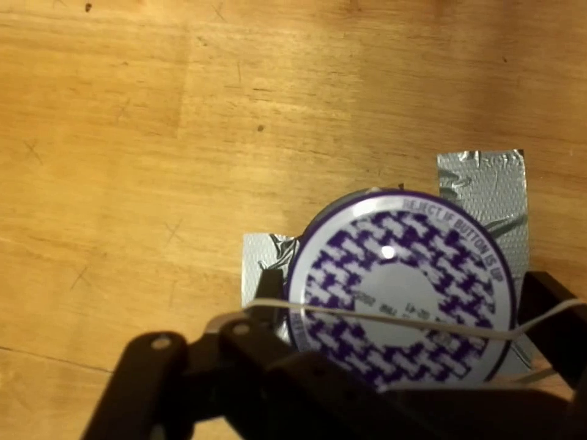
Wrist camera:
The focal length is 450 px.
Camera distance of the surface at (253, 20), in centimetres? 27.6
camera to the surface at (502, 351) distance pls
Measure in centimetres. 11.2
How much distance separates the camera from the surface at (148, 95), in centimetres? 28.5
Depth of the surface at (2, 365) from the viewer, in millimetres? 290
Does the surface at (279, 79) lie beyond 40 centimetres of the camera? No
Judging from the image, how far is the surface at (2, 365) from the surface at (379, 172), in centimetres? 26.1
